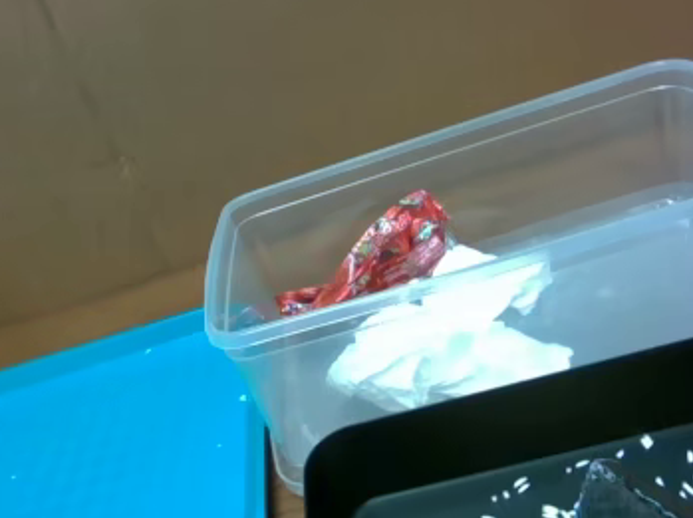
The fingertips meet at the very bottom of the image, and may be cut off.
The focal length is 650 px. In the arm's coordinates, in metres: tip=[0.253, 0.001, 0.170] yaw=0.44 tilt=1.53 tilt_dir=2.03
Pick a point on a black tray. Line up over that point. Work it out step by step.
Black tray: at (419, 475)
Where the gripper would land: below the picture
Gap right in the picture ≈ 0.016 m
Gap up in the picture ≈ 0.161 m
Picture right, in the arm's axes = (cos(yaw), sin(yaw)) = (cos(0.44), sin(0.44)) = (0.905, 0.426)
Picture up, in the arm's axes = (-sin(yaw), cos(yaw)) = (-0.426, 0.905)
Move = gap right · picture right + gap up · picture up = 0.016 · (0.905, 0.426) + 0.161 · (-0.426, 0.905) = (-0.054, 0.153) m
New position = tip + move = (0.253, 0.001) + (-0.054, 0.153) = (0.199, 0.154) m
Distance to move = √((-0.054)² + 0.153²) = 0.162 m
Lined up before the move (within 0.02 m)? 0.162 ≥ 0.02, so no
